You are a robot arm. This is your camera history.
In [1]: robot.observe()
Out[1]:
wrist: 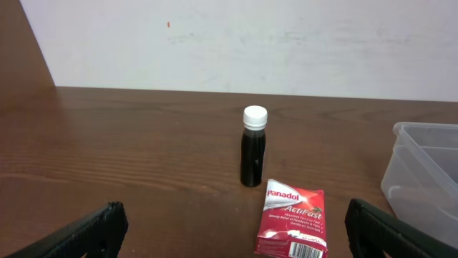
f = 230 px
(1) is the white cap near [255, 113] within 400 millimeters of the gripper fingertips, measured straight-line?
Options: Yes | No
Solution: Yes
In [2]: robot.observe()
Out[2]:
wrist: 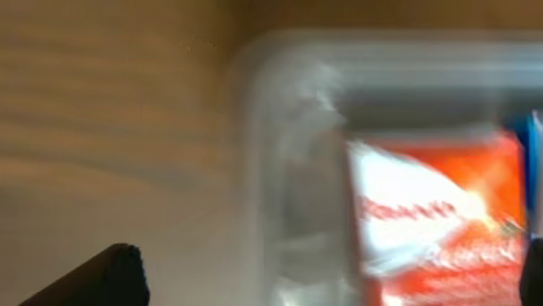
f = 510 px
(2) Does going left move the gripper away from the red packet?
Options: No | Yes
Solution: Yes
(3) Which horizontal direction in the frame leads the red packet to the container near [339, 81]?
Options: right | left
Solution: left
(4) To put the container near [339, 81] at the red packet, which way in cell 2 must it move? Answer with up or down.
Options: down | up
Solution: down
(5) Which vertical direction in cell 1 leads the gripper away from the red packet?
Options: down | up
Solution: up
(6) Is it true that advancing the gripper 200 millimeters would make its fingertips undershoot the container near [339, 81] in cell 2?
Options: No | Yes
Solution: No
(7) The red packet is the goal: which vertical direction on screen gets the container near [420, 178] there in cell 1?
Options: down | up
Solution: down
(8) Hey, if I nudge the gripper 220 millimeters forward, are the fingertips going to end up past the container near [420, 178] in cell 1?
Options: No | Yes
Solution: Yes
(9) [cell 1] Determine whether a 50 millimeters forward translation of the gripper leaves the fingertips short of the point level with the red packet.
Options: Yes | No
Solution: Yes
